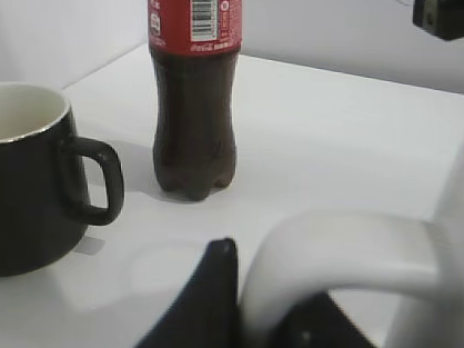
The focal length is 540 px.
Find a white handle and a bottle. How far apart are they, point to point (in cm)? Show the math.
White handle: pixel (321, 251), depth ≈ 7.9 cm
Bottle: pixel (192, 5), depth ≈ 32.9 cm
Offset across the image ≈ 10.2 cm
Depth offset = 32.9 - 7.9 = 25.0 cm
Straight-line distance = √(offset across the image² + depth offset²) = √(10.2² + 25.0²) = 27.0 cm
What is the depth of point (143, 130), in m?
0.486
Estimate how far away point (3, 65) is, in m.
0.475
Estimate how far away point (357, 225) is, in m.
0.082
